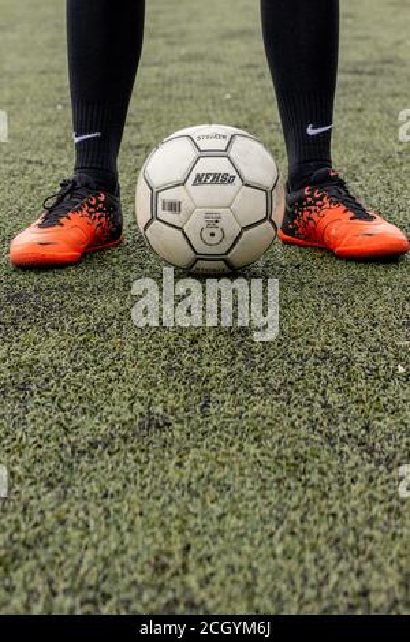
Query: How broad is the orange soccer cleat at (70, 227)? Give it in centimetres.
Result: 10.2 centimetres
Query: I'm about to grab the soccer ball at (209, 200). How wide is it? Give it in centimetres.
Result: 21.8 centimetres
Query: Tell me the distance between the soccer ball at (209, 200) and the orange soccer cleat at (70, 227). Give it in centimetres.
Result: 26.0 centimetres
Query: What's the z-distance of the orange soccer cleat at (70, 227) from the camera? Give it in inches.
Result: 64.8 inches
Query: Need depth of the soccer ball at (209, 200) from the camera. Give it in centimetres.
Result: 150.7 centimetres
